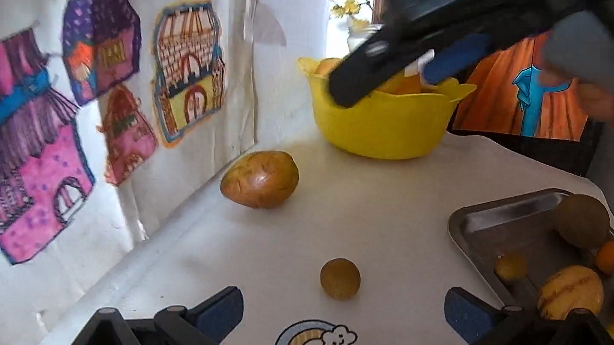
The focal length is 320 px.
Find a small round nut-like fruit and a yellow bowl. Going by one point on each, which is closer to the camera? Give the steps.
Small round nut-like fruit: pixel (339, 276), depth ≈ 20.1 cm
Yellow bowl: pixel (387, 126), depth ≈ 31.5 cm
Comparison: 20.1 < 31.5
Answer: small round nut-like fruit
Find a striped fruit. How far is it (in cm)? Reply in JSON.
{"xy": [576, 286], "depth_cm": 17.0}
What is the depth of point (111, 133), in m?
0.14
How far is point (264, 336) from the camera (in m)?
0.18
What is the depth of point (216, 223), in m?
0.26
